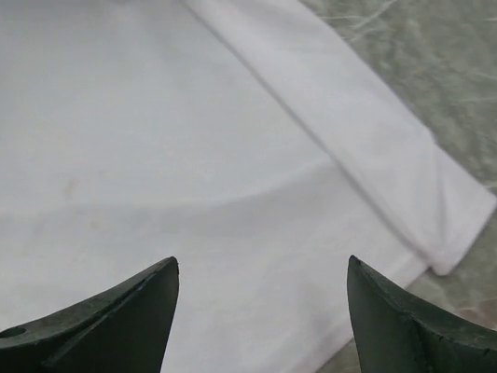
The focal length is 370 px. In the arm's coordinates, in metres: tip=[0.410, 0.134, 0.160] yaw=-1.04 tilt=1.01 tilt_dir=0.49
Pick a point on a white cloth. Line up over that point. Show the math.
White cloth: at (215, 134)
Where the gripper would land: (258, 269)
Error right in the image ≈ -0.036 m
Error up in the image ≈ 0.109 m
Image right, in the arm's axes = (cos(yaw), sin(yaw)) = (cos(-1.04), sin(-1.04)) = (0.506, -0.862)
Image up, in the arm's axes = (-sin(yaw), cos(yaw)) = (0.862, 0.506)
Move = error right × image right + error up × image up = -0.036 × (0.506, -0.862) + 0.109 × (0.862, 0.506) = (0.076, 0.086) m
New position = tip + move = (0.410, 0.134) + (0.076, 0.086) = (0.486, 0.220) m
Distance to move = √(0.076² + 0.086²) = 0.115 m
Lined up already (within 0.02 m)? 0.115 ≥ 0.02, so no
